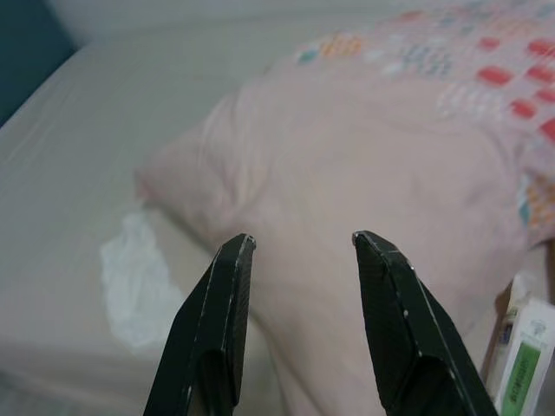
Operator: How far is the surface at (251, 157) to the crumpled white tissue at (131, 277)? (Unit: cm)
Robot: 23.8
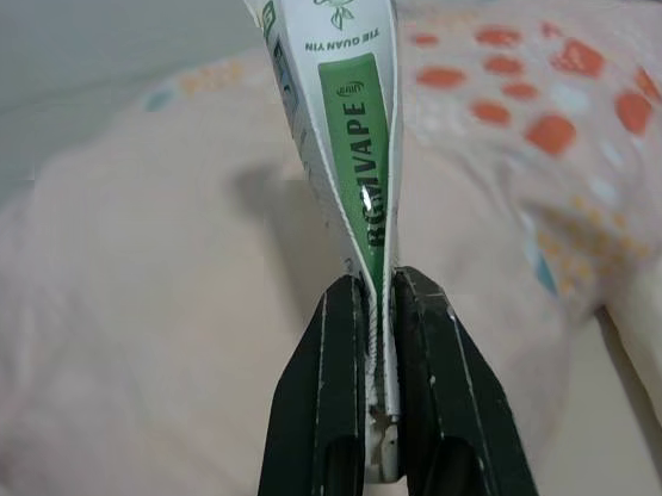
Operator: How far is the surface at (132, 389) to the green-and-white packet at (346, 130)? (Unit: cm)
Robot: 14.3
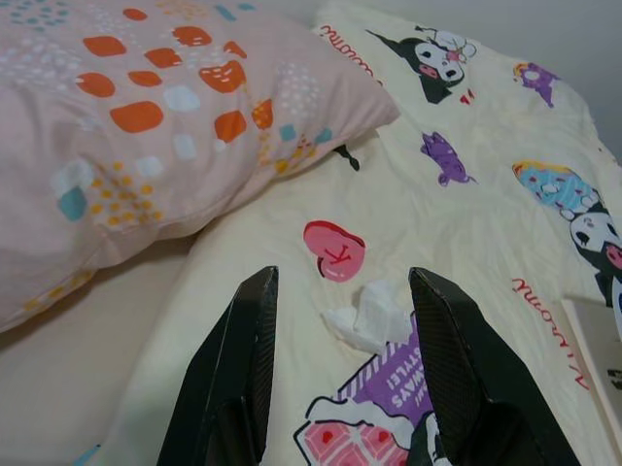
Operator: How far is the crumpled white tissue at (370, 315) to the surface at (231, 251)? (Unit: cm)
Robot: 13.9
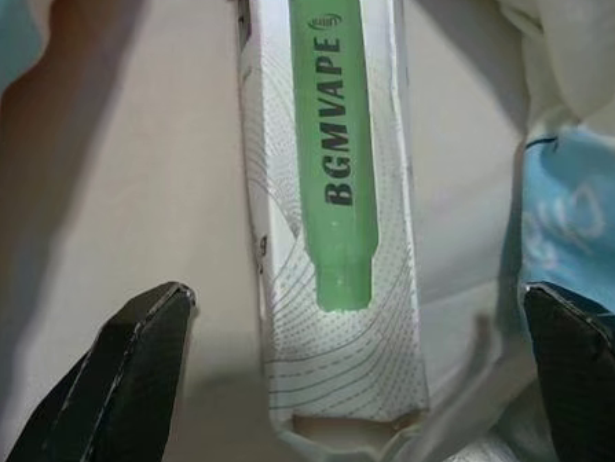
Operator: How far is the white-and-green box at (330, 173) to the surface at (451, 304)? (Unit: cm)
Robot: 4.4
